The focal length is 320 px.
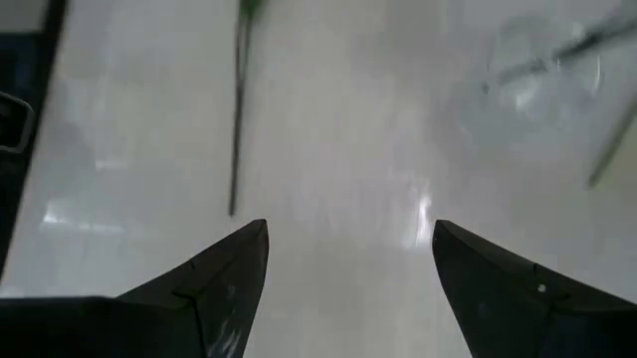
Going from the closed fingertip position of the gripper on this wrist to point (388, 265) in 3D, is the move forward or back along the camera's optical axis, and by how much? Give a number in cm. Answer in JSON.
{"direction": "forward", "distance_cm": 14.3}

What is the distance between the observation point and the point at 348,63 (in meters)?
0.283

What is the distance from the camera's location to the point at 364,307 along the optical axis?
0.813 ft

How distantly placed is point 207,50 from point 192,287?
0.281 meters

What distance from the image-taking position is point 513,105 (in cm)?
26.9

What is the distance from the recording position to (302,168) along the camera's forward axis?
0.884 ft

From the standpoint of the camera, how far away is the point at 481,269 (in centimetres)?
7.8

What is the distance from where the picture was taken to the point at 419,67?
0.279m

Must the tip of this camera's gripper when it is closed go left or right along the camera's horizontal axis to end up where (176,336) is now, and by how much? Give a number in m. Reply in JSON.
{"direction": "left", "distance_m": 0.034}

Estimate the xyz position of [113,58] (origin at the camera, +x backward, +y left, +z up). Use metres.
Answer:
(-0.296, 0.194, 0.114)

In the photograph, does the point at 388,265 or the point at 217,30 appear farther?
the point at 217,30

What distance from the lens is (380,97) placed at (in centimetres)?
27.6

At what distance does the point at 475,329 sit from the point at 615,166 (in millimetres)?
267

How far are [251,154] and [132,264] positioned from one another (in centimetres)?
13.2

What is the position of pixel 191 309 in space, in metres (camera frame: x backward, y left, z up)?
(-0.056, 0.023, -0.023)

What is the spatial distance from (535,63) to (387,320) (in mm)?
249

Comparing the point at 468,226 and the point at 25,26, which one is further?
the point at 25,26

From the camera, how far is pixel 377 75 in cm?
28.0

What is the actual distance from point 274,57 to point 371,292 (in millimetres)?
218

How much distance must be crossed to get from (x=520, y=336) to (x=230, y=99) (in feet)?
0.885

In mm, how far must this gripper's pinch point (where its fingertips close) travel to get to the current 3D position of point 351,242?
151

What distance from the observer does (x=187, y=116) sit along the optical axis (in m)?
0.282

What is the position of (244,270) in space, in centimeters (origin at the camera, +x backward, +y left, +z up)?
(-8.0, 1.9, -2.3)

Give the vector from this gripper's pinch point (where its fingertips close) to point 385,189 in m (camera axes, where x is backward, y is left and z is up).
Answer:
(-0.154, -0.041, 0.011)
